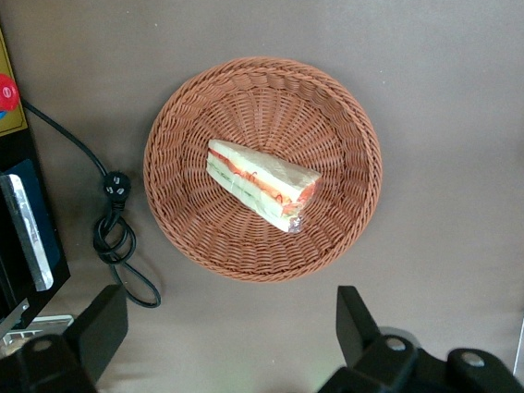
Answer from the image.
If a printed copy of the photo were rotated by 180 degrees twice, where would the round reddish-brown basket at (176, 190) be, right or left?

left

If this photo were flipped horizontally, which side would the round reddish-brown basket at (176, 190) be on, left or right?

right

